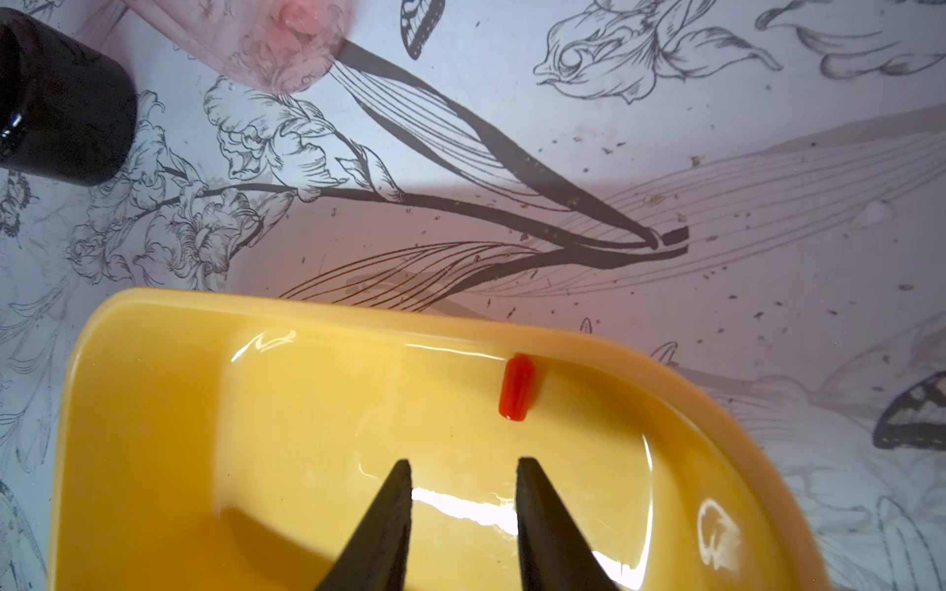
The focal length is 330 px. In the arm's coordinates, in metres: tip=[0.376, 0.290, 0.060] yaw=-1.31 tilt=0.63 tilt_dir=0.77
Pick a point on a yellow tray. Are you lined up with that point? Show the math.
Yellow tray: at (244, 411)
Spot straight below the gripper: (504, 428)
Offset right in the picture ≈ -0.150 m
Offset up in the picture ≈ -0.008 m (measured in the arm's xy plane; from this camera angle, the point appears above the landing spot)
Picture right, in the arm's axes = (cos(yaw), sin(yaw)) = (cos(-1.31), sin(-1.31)) = (0.258, -0.966)
Picture up, in the arm's axes = (-sin(yaw), cos(yaw)) = (0.966, 0.258)
Move = offset right · picture right + offset up · picture up = -0.150 · (0.258, -0.966) + (-0.008) · (0.966, 0.258) = (-0.046, 0.143) m
New position = tip + move = (0.376, 0.290) + (-0.046, 0.143) = (0.330, 0.433) m
Length of the move = √((-0.046)² + 0.143²) = 0.150 m
Lined up (within 0.02 m)? 0.150 ≥ 0.02, so no
